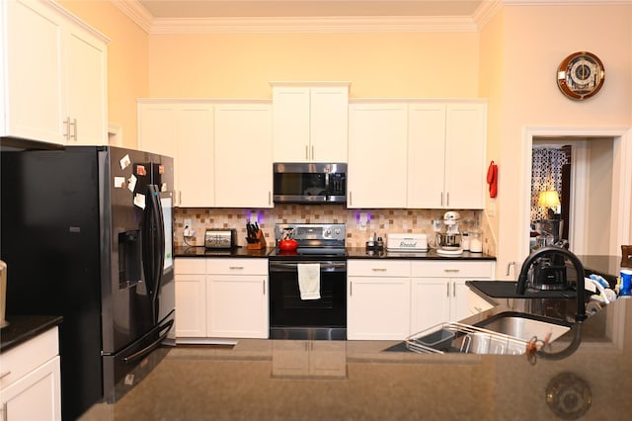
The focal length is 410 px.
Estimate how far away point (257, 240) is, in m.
4.266
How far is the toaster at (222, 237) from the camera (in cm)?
424.2
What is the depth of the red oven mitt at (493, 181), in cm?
383.1
